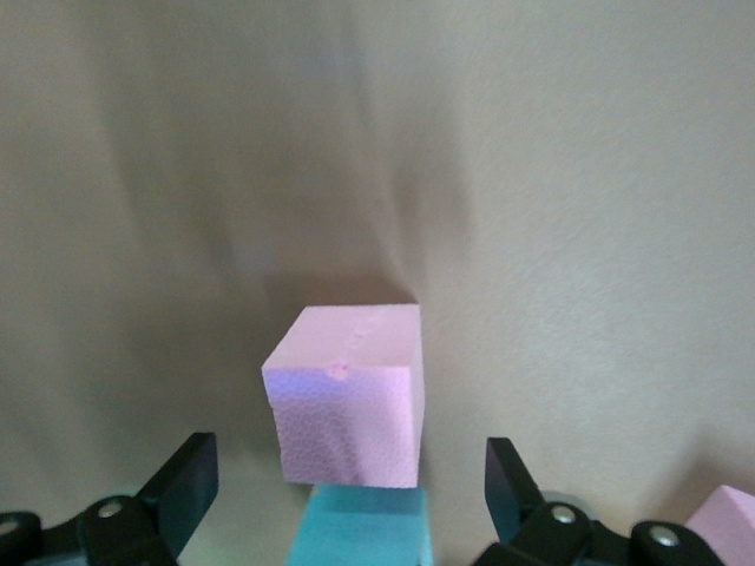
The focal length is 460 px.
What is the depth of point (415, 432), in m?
0.185
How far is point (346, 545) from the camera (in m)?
0.207
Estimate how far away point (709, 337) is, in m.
0.214
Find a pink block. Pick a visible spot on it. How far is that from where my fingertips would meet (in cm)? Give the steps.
Where the fingertips would meet: pixel (352, 460), depth ≈ 16.4 cm
Pink block: pixel (345, 386), depth ≈ 16.9 cm
Ahead = object depth - fingertip depth = 16.9 - 16.4 = 0.5 cm
Right of the fingertips ≈ -0.3 cm
Down from the fingertips ≈ -2.6 cm
Straight-line distance = sqrt(ahead^2 + right^2 + down^2) = sqrt(0.5^2 + (-0.3)^2 + (-2.6)^2) = 2.7 cm
